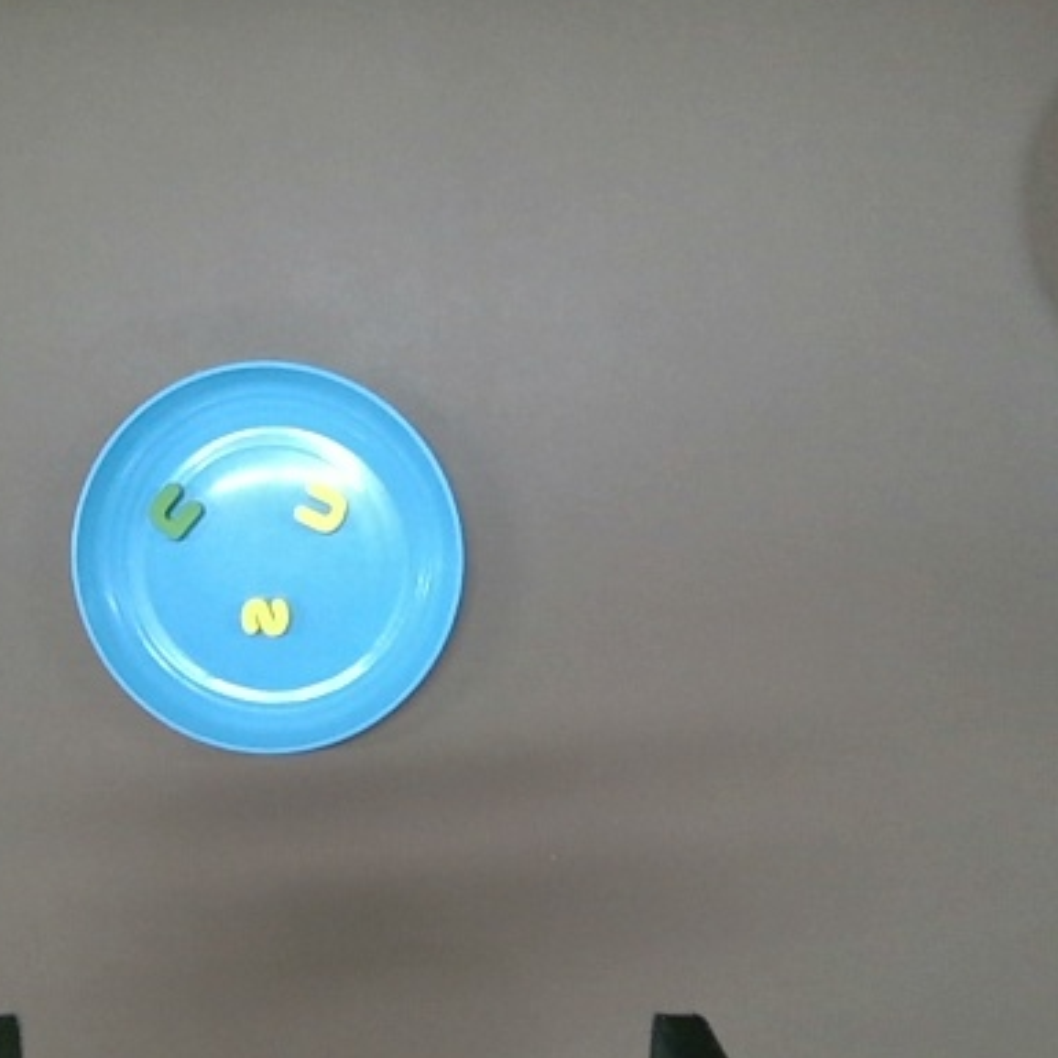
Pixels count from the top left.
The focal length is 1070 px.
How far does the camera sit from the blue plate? Roughly 55.1 centimetres from the viewpoint.
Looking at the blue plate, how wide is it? Approximately 19.6 centimetres.
